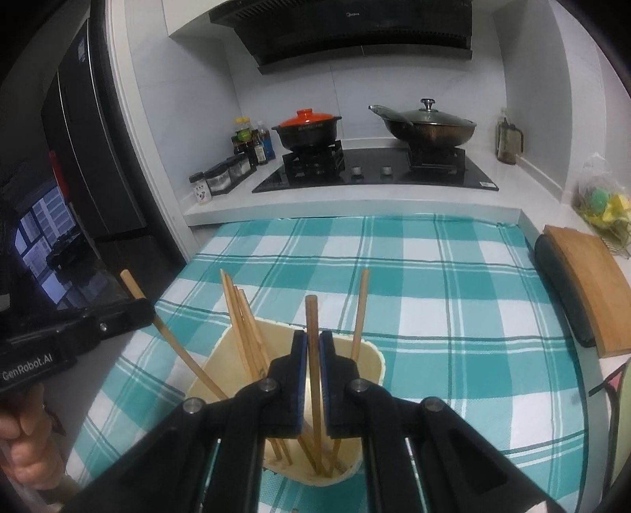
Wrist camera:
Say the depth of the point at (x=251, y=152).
approx. 97.7 cm
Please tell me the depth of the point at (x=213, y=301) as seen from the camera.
approx. 46.7 cm
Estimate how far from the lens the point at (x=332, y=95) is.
approx. 84.8 cm
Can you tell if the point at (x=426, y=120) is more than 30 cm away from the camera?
yep
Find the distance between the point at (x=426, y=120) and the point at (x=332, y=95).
approx. 52.0 cm
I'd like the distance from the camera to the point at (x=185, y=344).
approx. 39.0 cm
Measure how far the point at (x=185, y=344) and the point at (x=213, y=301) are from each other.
approx. 11.0 cm
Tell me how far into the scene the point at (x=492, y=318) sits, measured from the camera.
approx. 30.3 cm
